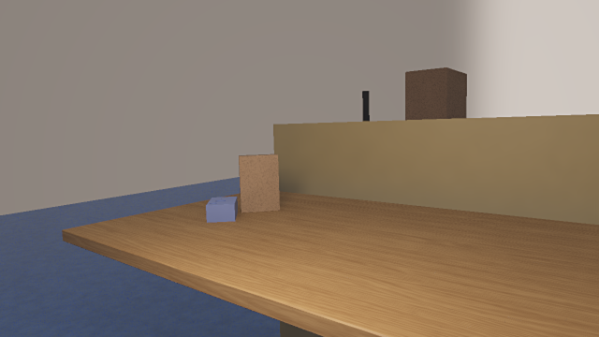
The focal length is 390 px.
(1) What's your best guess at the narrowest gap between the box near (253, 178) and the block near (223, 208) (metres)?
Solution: 0.009
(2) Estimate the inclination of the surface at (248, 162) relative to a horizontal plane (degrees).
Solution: 90
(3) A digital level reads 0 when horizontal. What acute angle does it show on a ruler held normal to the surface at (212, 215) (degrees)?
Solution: 0
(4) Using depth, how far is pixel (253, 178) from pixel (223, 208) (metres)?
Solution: 0.140
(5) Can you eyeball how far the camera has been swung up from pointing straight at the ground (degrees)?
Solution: 84
